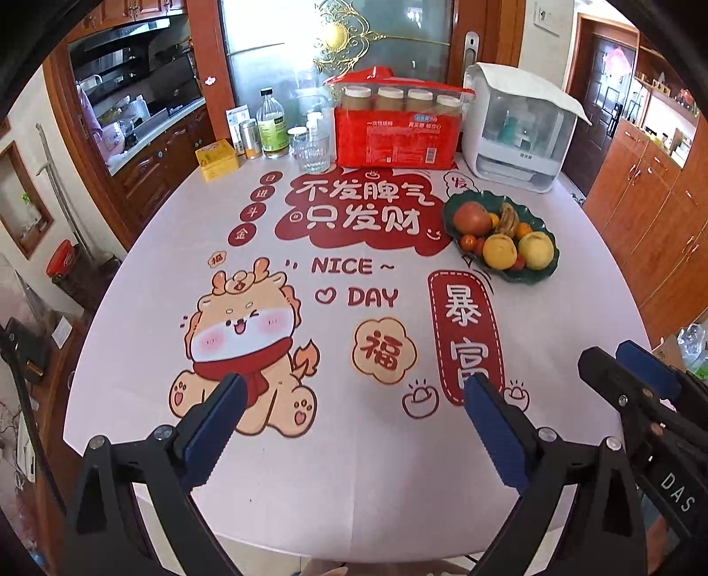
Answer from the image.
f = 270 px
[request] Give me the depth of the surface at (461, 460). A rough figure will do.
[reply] 10 in
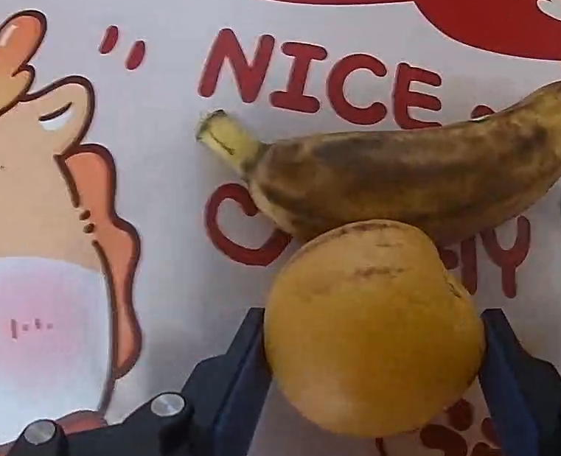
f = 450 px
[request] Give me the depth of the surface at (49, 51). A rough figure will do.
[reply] 6 in
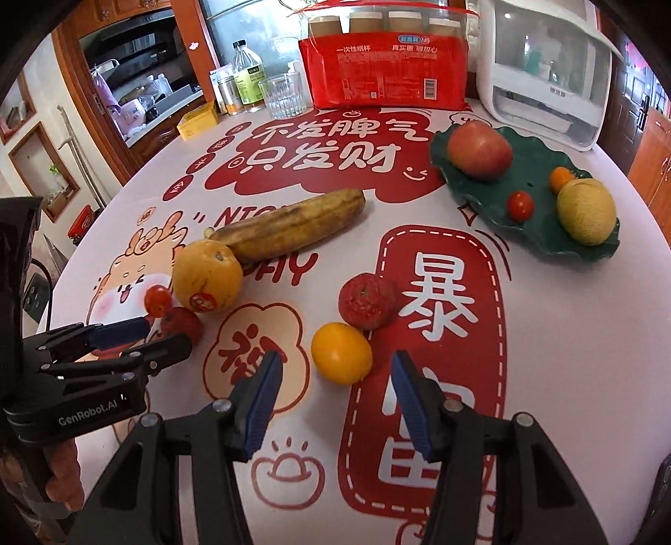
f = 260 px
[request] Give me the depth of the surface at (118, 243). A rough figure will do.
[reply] 11 in
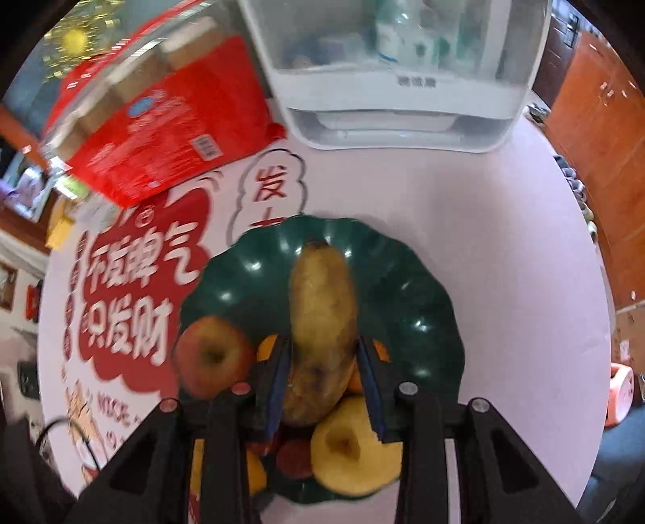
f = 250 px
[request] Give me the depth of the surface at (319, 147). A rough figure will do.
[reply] 10 in
